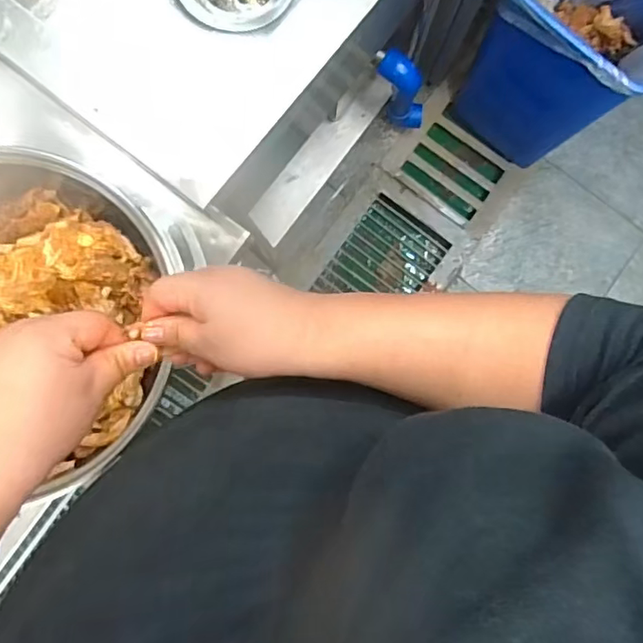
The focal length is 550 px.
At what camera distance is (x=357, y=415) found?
13.75 inches

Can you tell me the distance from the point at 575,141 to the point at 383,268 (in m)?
0.682

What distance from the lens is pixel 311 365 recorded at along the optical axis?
0.377 metres

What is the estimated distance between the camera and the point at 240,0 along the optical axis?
0.887 meters

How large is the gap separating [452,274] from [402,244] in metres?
0.159

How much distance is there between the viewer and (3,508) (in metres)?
0.335

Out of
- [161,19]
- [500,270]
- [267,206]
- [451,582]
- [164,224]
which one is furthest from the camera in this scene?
[500,270]

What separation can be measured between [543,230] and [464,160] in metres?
0.297

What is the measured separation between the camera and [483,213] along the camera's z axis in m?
1.459

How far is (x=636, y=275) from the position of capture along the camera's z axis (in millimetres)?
1452

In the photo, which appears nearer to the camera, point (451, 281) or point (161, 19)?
point (161, 19)

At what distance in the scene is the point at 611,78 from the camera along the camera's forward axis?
2.819 feet

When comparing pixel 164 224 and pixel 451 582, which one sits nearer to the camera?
pixel 451 582

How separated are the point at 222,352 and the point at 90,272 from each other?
0.815 ft

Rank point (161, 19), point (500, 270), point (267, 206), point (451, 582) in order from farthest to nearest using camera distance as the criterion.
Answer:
point (500, 270), point (267, 206), point (161, 19), point (451, 582)

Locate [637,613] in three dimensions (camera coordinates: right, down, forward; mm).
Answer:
(92, 84, 156)

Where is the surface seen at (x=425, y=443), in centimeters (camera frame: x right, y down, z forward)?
(4.7, 5.3, 24.1)

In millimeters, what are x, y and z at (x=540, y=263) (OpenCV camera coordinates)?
(606, -163, 1448)

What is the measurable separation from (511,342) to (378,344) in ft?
0.286

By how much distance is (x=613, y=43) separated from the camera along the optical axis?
1137 millimetres

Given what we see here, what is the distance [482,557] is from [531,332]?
0.586 ft

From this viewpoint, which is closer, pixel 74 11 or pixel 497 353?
pixel 497 353

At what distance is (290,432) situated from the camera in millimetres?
332
